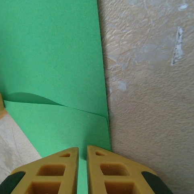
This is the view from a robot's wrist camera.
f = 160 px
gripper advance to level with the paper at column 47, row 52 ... 2.8 centimeters
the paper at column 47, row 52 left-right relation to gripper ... left
